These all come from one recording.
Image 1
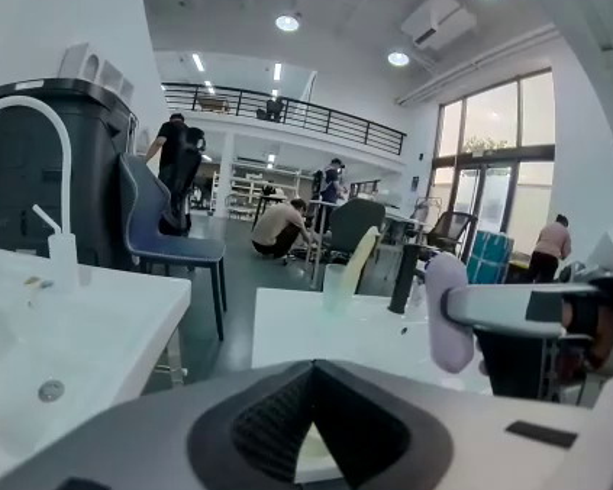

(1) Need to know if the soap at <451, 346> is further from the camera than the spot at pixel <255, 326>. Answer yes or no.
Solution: No.
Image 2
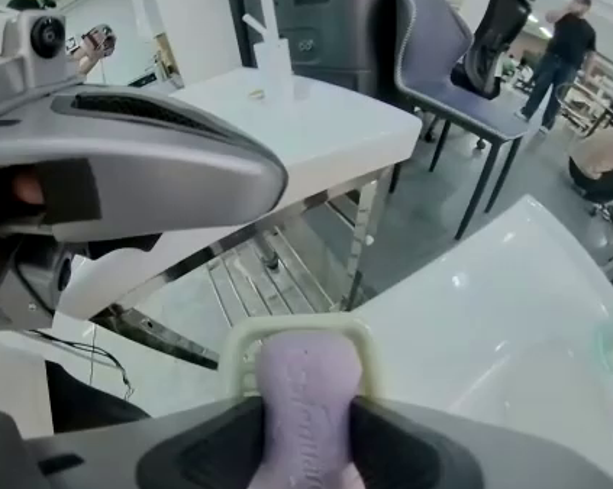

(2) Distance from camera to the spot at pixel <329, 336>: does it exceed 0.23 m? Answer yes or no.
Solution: No.
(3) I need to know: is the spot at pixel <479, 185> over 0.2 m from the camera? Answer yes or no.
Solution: Yes.
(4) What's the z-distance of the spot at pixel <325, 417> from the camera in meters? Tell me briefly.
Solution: About 0.08 m from the camera.
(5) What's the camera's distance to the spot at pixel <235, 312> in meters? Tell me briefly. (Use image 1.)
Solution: Approximately 1.23 m.
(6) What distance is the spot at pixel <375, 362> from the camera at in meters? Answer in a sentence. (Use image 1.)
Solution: I'd say 0.31 m.
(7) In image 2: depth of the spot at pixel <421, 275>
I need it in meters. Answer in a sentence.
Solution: I'd estimate 0.14 m.
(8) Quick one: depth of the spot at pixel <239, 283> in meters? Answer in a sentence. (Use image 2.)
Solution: It's about 0.83 m away.
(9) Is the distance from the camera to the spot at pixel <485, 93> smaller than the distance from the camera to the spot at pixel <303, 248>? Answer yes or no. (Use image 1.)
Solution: No.
